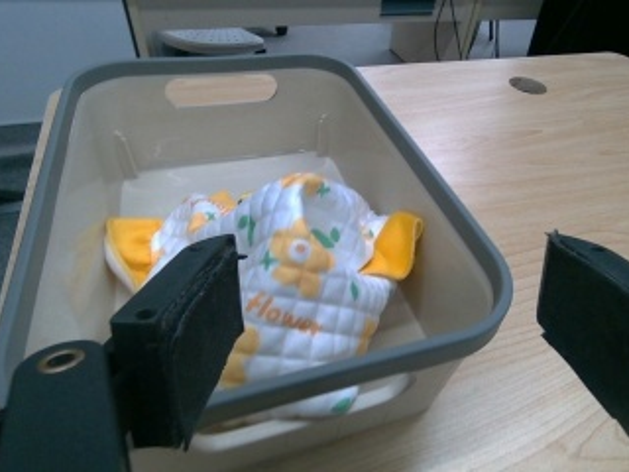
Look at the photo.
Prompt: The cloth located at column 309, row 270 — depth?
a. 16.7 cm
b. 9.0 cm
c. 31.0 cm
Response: a

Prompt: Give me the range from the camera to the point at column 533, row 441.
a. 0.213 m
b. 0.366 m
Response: a

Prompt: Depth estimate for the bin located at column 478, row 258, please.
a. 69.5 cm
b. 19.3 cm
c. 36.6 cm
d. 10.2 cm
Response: b

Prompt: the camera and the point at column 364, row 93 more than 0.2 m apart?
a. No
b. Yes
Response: b

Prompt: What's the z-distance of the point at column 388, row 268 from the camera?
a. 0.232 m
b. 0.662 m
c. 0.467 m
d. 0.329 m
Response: a

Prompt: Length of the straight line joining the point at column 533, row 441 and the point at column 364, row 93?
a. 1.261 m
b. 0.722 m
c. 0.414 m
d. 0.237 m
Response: d

